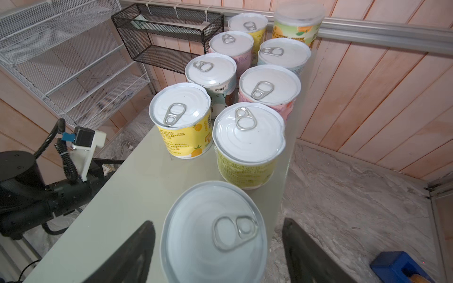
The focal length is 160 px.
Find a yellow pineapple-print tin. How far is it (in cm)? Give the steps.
Position in the image: (180, 106)
Edge pixels: (169, 86), (204, 152)
Apparent size = sqrt((204 - 169)^2 + (152 - 86)^2) = 75 px
Real size: about 9.6 cm
Distance from the camera = focal length * real size / apparent size = 160 * 9.6 / 75 = 20.5 cm
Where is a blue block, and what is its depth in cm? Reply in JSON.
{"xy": [392, 265], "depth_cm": 35.4}
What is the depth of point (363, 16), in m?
0.35
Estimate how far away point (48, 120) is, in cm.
55.2
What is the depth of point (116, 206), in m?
0.19
